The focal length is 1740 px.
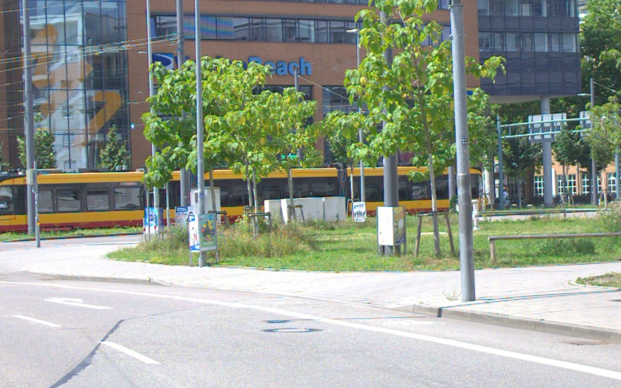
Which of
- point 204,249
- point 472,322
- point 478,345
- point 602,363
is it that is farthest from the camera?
point 204,249

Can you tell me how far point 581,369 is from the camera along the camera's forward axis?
1665cm

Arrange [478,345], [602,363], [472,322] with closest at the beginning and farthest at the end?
[602,363] < [478,345] < [472,322]

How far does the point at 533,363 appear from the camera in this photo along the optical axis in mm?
17476

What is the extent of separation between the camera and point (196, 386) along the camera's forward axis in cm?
1552

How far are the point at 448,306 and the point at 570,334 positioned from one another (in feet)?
14.5

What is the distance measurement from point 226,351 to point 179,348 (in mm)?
746

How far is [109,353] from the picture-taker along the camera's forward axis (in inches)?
758

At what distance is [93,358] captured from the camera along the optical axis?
18603 mm

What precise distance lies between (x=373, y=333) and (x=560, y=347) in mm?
2999

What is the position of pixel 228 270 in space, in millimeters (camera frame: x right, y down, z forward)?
(-1951, 1794, 41177)

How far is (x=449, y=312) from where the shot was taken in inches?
968

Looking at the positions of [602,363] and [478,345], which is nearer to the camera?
[602,363]

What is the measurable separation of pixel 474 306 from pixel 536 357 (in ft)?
22.7

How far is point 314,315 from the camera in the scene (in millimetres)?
25748

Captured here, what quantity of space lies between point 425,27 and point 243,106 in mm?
10334

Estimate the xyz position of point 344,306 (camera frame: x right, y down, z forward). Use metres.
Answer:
(0.54, 1.79, 27.80)

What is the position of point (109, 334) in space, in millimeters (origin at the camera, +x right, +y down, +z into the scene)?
(-2535, 1766, 21943)

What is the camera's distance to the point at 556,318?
73.3 ft

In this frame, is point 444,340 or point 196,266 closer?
point 444,340

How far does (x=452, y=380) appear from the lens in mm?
15841

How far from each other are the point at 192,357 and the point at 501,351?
3341 millimetres
